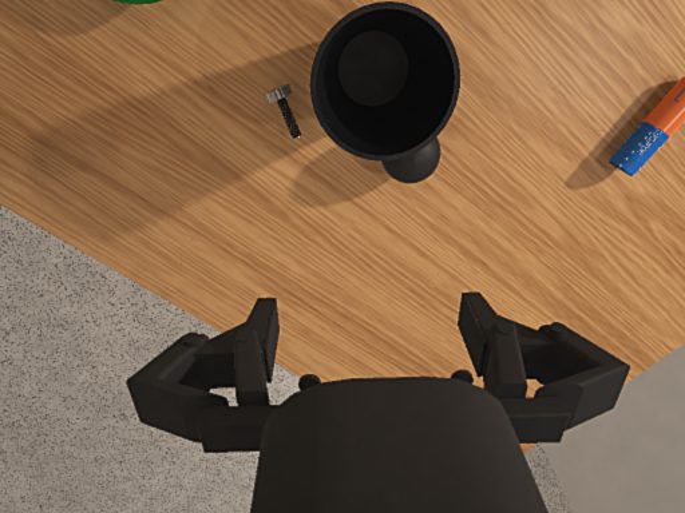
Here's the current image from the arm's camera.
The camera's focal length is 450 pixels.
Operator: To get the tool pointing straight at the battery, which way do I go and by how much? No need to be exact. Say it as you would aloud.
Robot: right by twenty-two centimetres and up by one centimetre
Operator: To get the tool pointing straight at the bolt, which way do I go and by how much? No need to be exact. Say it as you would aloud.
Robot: left by five centimetres and up by two centimetres
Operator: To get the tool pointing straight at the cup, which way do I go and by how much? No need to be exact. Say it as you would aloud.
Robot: right by three centimetres and up by four centimetres
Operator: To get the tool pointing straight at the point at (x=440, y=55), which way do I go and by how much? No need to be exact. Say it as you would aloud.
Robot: right by five centimetres and up by six centimetres
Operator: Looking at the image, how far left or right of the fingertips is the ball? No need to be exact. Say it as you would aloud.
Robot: right by four centimetres
